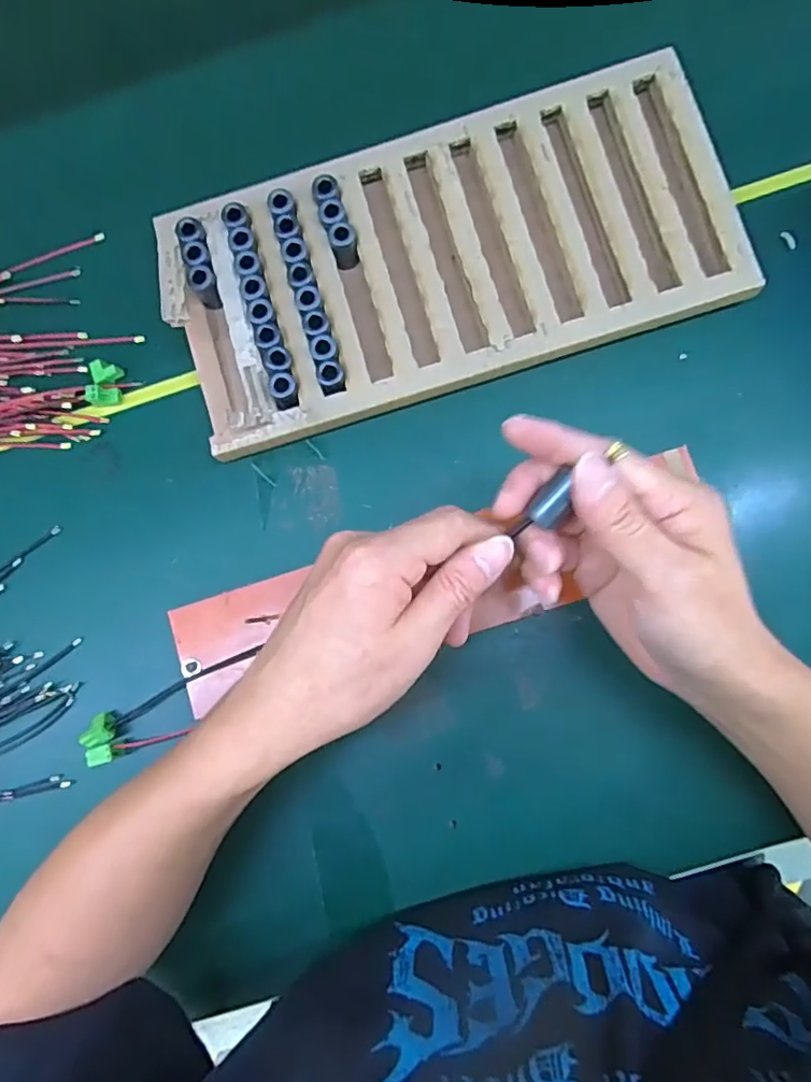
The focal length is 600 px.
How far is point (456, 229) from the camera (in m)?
0.381
